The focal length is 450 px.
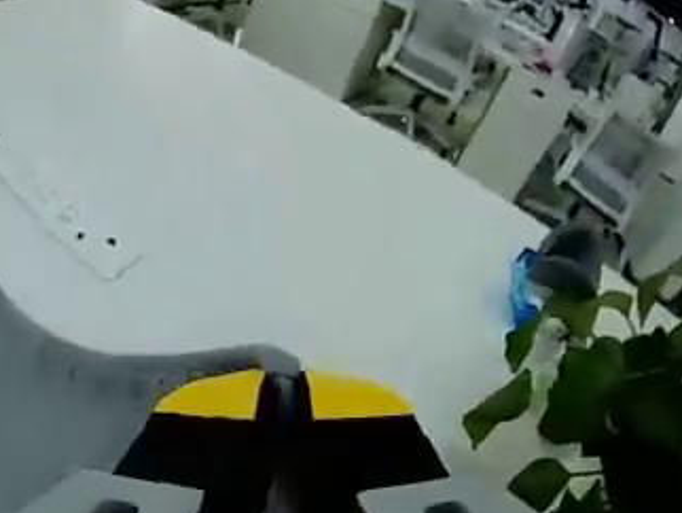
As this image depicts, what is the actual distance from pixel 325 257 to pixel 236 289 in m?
0.127

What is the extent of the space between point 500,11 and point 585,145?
1.049 metres

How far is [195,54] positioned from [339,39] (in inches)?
77.88

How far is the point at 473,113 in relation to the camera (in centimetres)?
263.6

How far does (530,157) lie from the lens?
242.4 centimetres

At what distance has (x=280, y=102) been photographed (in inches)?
30.10

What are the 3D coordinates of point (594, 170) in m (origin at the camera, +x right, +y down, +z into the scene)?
(1.382, -0.387, 2.113)

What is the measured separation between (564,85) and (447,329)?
2.460m

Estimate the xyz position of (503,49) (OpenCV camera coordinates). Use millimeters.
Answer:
(1016, -1174, 2357)

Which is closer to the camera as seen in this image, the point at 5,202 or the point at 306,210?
the point at 5,202

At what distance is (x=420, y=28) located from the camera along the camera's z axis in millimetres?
2322

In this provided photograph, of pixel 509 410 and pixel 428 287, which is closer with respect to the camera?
pixel 509 410

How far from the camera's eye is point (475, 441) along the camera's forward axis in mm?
378

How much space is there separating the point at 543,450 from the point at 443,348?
18.0 centimetres

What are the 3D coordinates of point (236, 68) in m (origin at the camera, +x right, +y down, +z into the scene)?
(-0.201, -0.365, 0.801)

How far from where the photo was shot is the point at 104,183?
462 millimetres

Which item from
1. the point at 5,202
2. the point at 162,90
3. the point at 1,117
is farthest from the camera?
the point at 162,90

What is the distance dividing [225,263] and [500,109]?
2342 millimetres

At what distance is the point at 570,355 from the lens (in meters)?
0.312

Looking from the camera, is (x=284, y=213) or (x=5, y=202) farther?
(x=284, y=213)

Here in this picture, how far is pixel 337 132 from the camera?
0.769 metres

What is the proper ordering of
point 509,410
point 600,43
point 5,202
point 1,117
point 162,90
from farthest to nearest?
point 600,43
point 162,90
point 1,117
point 5,202
point 509,410

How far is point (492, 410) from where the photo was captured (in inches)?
14.14
